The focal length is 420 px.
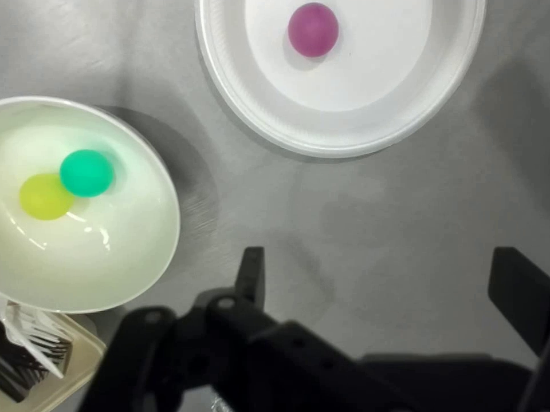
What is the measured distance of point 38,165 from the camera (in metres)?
0.36

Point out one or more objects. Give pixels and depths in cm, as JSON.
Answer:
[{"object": "teal-green ball", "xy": [86, 172], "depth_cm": 34.4}, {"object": "yellow ball", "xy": [44, 197], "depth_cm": 35.1}, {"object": "plate", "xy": [339, 135], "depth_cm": 36.1}, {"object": "purple ball", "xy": [313, 30], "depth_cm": 31.1}, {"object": "bowl", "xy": [64, 275], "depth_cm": 37.7}]

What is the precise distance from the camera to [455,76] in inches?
13.31

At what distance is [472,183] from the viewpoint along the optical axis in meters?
0.41

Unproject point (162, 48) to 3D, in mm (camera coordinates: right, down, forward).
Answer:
(-90, -127, 344)

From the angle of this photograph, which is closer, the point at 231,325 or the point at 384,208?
the point at 231,325

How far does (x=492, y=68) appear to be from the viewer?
1.201 feet

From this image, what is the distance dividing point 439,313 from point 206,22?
38.7 cm

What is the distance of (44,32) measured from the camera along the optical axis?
334mm

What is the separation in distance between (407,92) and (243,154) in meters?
0.15

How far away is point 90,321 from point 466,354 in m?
0.43

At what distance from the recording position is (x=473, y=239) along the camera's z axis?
17.16 inches

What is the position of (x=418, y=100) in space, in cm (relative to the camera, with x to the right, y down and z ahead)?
(12.2, -9.0, 35.3)

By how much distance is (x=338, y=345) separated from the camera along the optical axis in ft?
1.58

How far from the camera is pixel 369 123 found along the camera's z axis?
36.2 cm

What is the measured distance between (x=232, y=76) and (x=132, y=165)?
0.12 metres

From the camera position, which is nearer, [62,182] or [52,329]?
[62,182]

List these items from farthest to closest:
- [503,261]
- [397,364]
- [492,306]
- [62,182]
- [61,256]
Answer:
[492,306] > [61,256] > [62,182] > [503,261] > [397,364]
